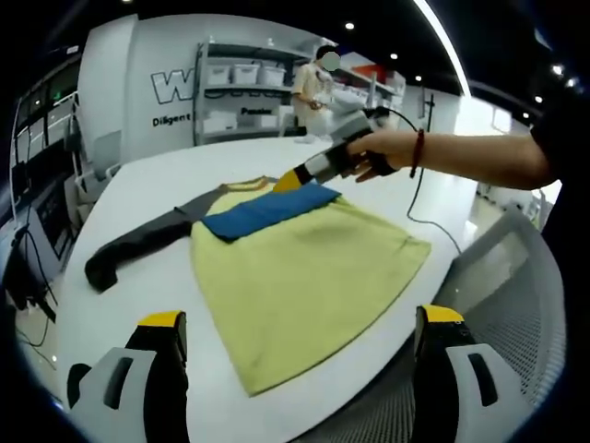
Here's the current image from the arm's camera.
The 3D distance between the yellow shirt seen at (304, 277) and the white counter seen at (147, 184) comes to 57.6 centimetres.
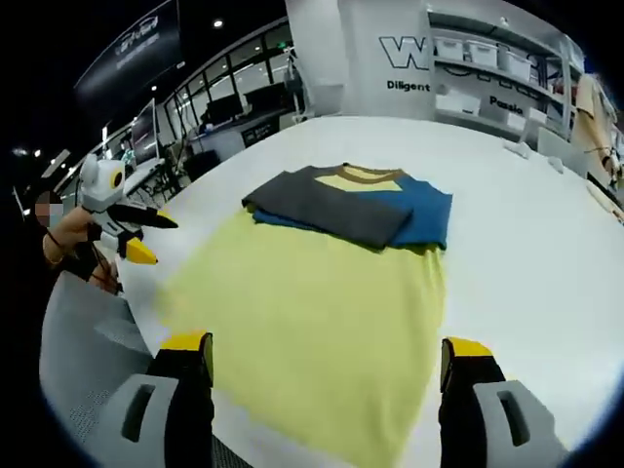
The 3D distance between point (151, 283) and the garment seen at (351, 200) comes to 37.7 centimetres.
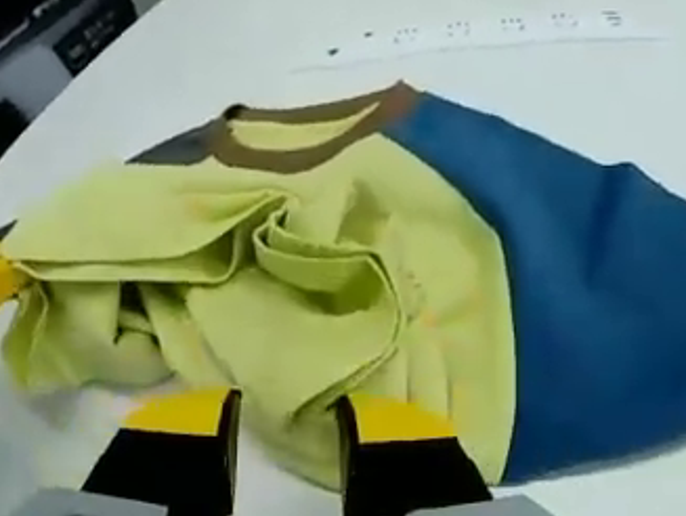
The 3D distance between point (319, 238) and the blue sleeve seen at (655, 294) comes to 13.4 centimetres.
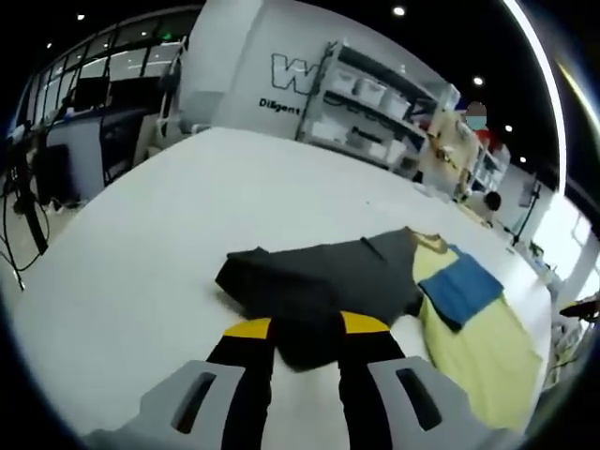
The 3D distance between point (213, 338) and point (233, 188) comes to 23.5 centimetres.
